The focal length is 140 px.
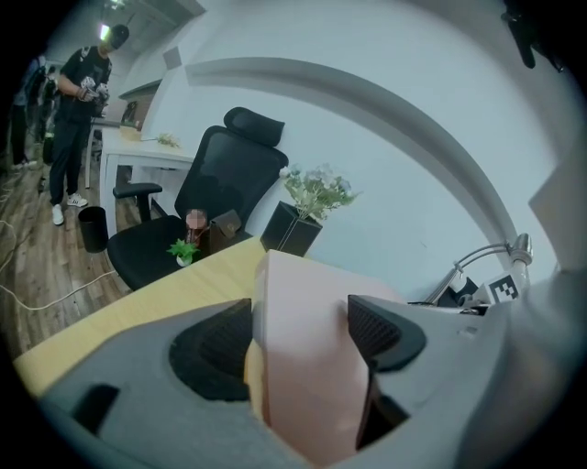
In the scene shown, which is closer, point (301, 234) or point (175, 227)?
point (301, 234)

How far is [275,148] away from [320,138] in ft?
0.802

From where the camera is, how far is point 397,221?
2.109ft

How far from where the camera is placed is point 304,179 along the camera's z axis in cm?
37.6

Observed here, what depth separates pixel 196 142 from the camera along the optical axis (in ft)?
2.738

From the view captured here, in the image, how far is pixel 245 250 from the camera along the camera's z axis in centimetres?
29.3

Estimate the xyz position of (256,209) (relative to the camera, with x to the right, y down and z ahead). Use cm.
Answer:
(-24.9, -14.4, 82.8)

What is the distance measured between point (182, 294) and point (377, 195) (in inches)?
31.56

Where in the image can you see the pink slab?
(307,366)

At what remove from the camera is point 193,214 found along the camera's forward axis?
520mm

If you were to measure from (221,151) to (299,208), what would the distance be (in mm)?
618

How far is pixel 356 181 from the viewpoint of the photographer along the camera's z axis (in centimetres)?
65.6

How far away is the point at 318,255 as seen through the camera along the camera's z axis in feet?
2.616

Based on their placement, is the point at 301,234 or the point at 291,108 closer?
the point at 301,234

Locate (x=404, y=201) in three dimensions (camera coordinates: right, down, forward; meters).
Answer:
(0.561, -0.166, 0.611)

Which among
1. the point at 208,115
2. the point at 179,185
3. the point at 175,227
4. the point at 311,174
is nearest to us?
the point at 311,174

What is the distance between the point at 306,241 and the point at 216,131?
820mm

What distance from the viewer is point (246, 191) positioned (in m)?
0.655
